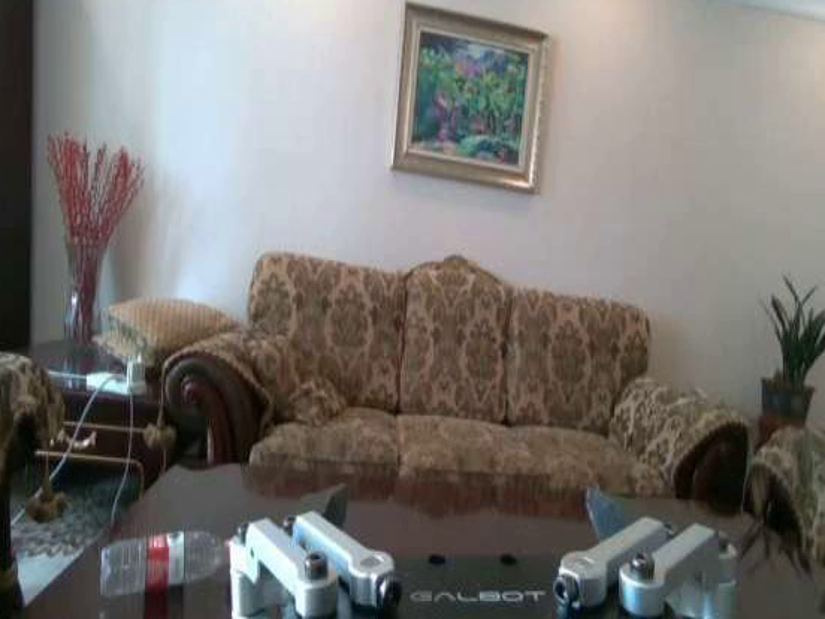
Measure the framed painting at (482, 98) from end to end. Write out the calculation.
Real size: about 77.6 cm
Edges: (400, 92), (541, 103)
Size in pixels = sqrt((541 - 400)^2 + (103 - 92)^2) = 141 px
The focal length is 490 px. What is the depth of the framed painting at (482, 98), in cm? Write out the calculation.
Distance = focal length * real size / size in pixels = 490 * 77.6 / 141 = 269.7 cm
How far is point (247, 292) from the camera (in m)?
2.576
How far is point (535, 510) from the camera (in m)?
1.308
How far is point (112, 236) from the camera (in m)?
2.486
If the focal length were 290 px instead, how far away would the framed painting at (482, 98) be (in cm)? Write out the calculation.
Distance = focal length * real size / size in pixels = 290 * 77.6 / 141 = 159.6 cm
